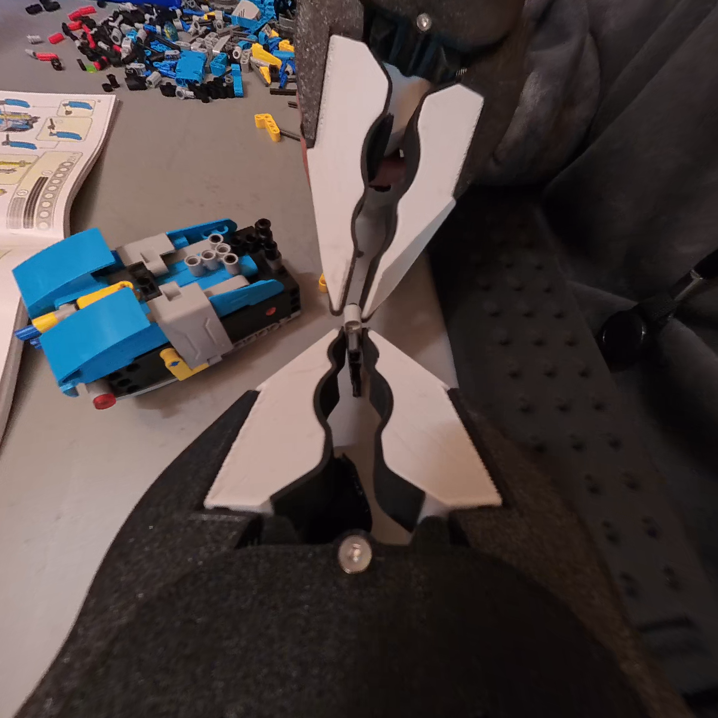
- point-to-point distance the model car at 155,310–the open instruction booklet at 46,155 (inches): 8.4
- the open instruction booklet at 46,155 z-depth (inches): 8.9
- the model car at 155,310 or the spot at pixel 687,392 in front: model car at 155,310
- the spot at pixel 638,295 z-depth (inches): 7.8
